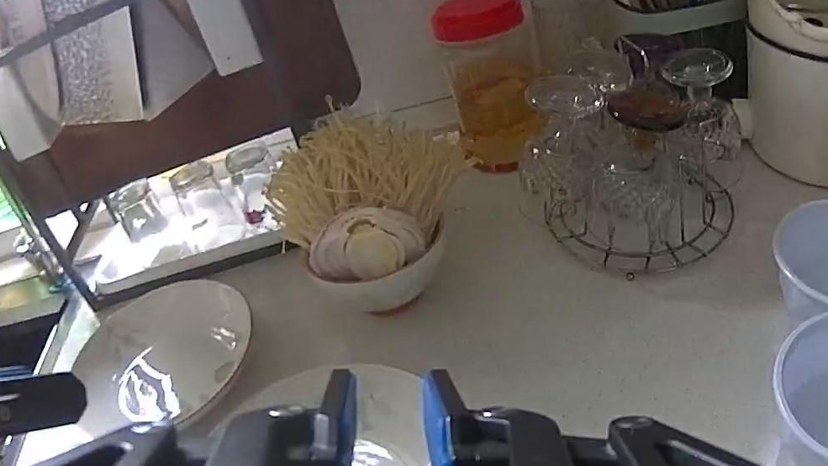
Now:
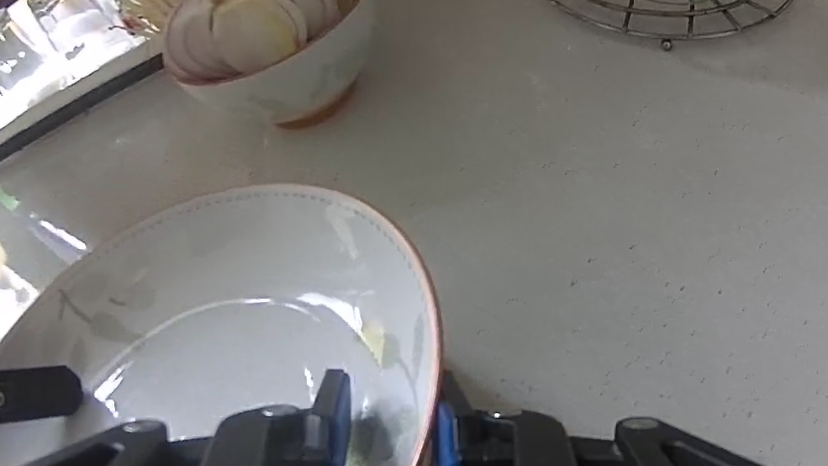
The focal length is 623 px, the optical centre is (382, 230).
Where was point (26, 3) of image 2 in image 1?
[166, 178]
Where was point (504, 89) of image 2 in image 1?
[521, 303]
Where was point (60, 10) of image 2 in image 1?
[192, 189]
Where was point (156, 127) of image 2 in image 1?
[272, 299]
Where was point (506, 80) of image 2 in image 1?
[523, 296]
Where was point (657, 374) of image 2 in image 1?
out of view
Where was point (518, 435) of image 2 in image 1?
on the gripper
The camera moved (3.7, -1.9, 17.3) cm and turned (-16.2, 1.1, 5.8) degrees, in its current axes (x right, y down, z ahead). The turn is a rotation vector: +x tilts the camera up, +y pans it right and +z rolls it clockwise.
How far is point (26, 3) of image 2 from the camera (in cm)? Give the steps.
Match in image 1: (166, 178)
Lens distortion: too large to triangulate
Depth ≈ 43.5 cm
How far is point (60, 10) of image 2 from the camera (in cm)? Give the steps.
Match in image 1: (192, 189)
Lens distortion: too large to triangulate
Depth ≈ 44.0 cm
